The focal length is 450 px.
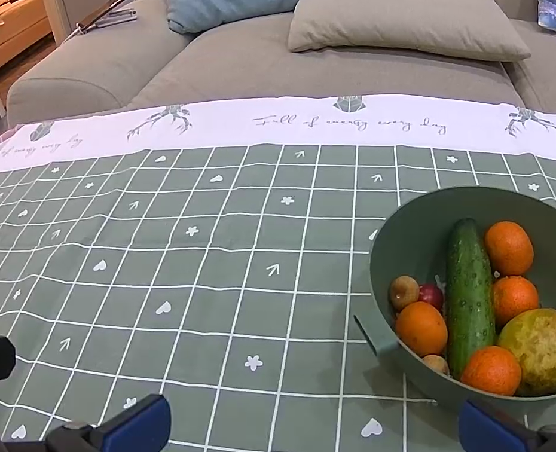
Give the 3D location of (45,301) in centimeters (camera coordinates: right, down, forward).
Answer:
(-24.4, 7.0, 41.8)

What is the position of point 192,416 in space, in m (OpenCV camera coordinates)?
(-0.066, 0.140, 0.310)

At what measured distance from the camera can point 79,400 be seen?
330mm

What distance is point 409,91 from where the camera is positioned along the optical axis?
0.670 metres

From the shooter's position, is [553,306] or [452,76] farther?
[452,76]

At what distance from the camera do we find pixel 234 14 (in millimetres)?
1047

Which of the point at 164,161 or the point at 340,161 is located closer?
the point at 340,161

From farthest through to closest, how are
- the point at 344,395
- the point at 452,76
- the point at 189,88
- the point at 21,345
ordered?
the point at 189,88 > the point at 452,76 > the point at 21,345 > the point at 344,395

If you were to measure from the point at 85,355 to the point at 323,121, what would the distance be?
0.431 metres

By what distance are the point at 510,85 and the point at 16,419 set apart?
87.6 cm

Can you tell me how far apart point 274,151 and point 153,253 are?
0.208 metres

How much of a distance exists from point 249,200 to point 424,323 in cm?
25.4

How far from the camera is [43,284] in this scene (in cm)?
43.2

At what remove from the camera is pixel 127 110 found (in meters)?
0.776

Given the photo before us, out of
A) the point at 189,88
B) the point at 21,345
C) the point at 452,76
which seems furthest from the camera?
the point at 189,88

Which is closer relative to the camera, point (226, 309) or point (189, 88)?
point (226, 309)

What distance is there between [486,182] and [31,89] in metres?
0.868

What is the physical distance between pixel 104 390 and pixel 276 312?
16.2cm

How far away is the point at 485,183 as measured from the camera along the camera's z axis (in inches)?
18.73

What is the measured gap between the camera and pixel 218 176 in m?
0.542

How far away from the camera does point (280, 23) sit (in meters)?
0.971

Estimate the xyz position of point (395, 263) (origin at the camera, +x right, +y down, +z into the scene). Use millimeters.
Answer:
(89, 28, 333)

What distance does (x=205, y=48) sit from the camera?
0.934m
